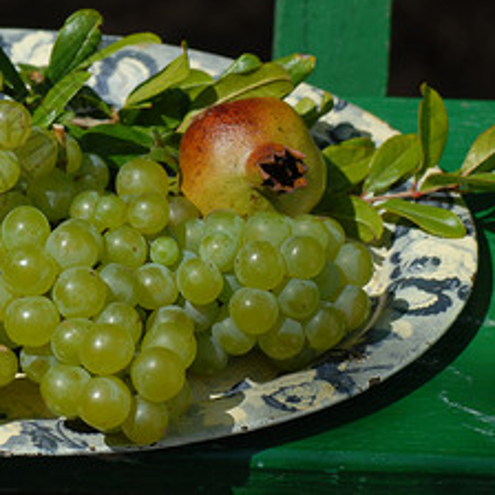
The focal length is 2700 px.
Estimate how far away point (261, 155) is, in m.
1.11
